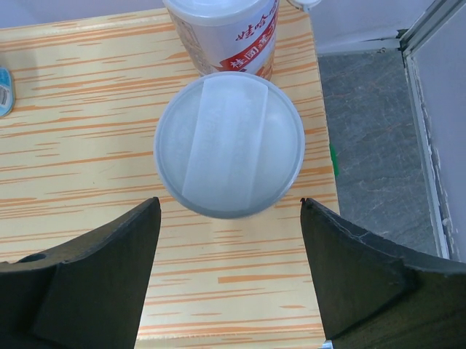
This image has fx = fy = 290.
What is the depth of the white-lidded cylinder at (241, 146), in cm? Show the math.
True size ~ 6.7 cm
Opposite edges: (156, 133), (303, 157)
Size in pixels = sqrt((303 - 156)**2 + (157 - 133)**2) = 149 px
Distance = focal length * true size / size in pixels = 290 * 6.7 / 149 = 13.0 cm
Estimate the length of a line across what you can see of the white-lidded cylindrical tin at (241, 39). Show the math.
True size ~ 6.1 cm
Opposite edges: (181, 39), (275, 39)
Size in pixels = 275 - 181 = 94 px
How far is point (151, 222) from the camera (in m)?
0.132
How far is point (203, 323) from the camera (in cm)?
22.2
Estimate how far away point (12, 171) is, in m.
0.255
